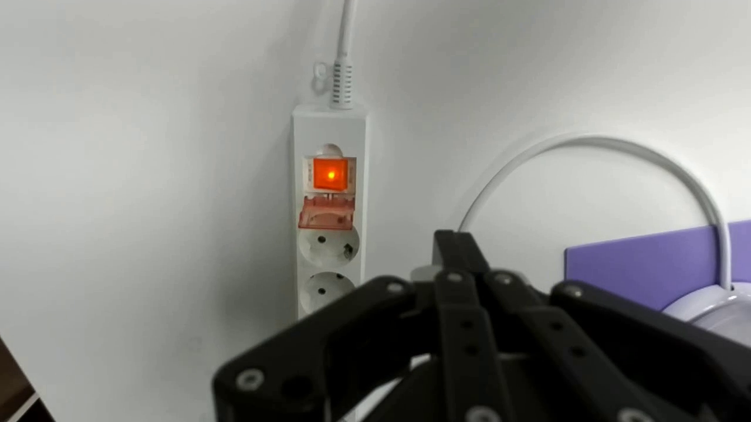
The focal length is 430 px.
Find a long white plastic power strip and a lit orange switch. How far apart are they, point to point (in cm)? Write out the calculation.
Long white plastic power strip: at (331, 261), depth ≈ 30.2 cm
Lit orange switch: at (331, 173), depth ≈ 27.7 cm
Gap across the image ≈ 6.0 cm
Depth gap = 30.2 - 27.7 = 2.5 cm
Distance = √(gap across the image² + depth gap²) = √(6.0² + 2.5²) = 6.5 cm
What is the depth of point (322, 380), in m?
0.088
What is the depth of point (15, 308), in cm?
34.9
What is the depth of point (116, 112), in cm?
29.8
